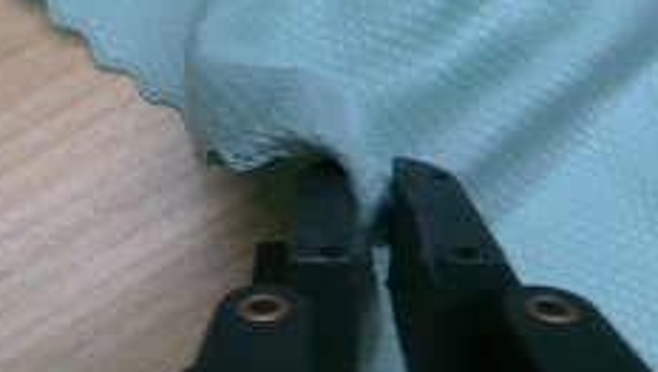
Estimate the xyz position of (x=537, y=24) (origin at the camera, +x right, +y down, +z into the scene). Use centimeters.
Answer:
(4.9, -3.8, 14.4)

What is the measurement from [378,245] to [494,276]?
0.096 ft

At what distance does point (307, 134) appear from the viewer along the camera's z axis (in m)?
0.097

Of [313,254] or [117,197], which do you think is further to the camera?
[117,197]

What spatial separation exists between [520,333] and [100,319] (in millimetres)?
83

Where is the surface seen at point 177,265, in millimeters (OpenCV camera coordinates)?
(-31, 16, 124)

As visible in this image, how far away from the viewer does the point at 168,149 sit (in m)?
0.133

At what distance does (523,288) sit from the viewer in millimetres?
73

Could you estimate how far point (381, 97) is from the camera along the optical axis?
12.8 centimetres

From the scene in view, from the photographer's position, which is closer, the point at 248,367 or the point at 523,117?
the point at 248,367

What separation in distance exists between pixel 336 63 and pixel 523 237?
0.051 metres

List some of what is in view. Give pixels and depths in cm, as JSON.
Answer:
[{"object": "teal cloth", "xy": [585, 18], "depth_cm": 14.8}]

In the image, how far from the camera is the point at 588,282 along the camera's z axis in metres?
0.118

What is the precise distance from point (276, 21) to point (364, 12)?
20mm

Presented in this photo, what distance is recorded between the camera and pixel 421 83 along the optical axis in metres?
0.132

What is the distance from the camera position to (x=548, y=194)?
12.8cm

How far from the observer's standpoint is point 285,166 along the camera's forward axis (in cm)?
12.3

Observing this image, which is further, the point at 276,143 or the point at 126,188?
the point at 126,188
